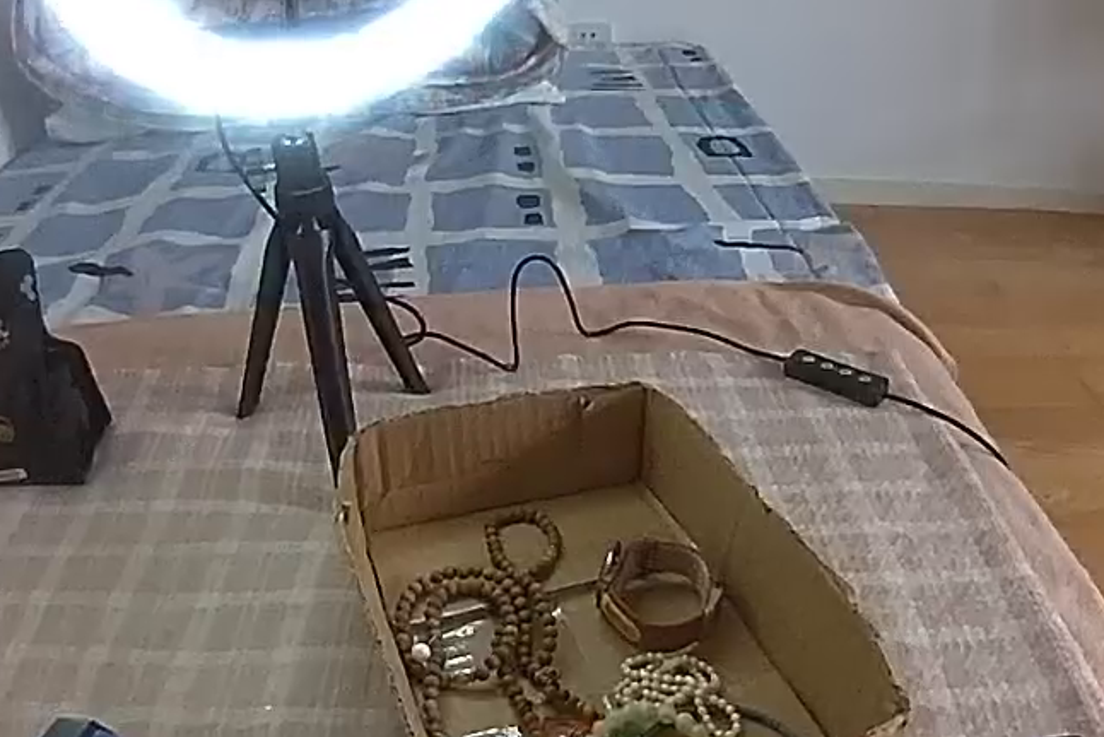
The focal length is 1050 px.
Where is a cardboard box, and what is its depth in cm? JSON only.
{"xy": [612, 464], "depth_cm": 56.4}
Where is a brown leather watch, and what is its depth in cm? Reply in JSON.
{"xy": [640, 565], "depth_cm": 49.1}
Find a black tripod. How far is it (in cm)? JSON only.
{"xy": [308, 233], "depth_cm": 54.8}
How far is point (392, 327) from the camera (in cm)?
63.5
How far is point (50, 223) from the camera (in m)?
1.027
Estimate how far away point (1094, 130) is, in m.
1.840
